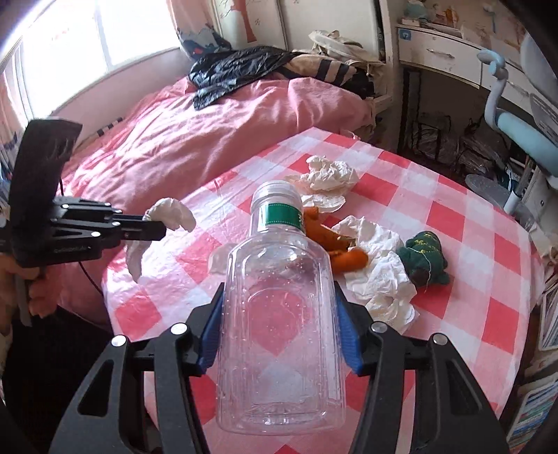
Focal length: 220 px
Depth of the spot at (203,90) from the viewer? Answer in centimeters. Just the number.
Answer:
55.1
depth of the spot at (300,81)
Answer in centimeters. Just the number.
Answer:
49.6
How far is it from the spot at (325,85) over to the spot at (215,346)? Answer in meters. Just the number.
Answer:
0.647
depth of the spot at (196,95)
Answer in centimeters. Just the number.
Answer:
55.0
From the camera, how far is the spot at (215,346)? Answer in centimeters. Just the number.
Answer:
7.9
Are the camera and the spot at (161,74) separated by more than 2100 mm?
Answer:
no
